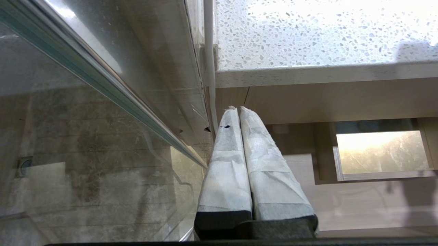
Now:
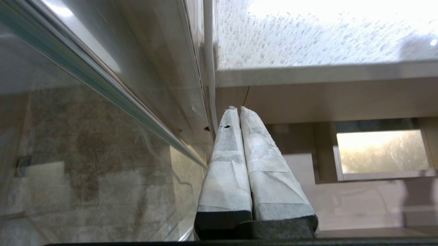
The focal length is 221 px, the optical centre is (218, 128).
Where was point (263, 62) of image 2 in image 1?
[263, 63]
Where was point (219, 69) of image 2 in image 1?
[219, 69]
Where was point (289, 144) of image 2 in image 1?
[289, 145]
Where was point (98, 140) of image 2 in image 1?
[98, 141]
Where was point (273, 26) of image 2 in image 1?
[273, 27]
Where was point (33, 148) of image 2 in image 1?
[34, 148]
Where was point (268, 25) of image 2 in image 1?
[267, 26]
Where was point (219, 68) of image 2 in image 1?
[219, 69]
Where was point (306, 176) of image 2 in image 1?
[305, 176]
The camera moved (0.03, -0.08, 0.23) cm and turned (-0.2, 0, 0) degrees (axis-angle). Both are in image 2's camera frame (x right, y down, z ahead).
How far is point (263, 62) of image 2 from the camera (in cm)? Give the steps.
Same point in image 1: (263, 63)
Lens distortion: small
Corrected for the turn = (263, 63) rotated by (0.2, 0, 0) degrees = (263, 62)
Shift in x = 263 - 263 = 0 px, too small to triangulate
Depth by eye: about 20.8 cm
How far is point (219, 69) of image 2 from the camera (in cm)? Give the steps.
Same point in image 1: (219, 69)
Lens distortion: small
Corrected for the turn = (219, 69) rotated by (0.2, 0, 0) degrees = (219, 68)
Shift in y = 68 - 69 = -1 px, too small to triangulate
Depth by eye: about 20.7 cm
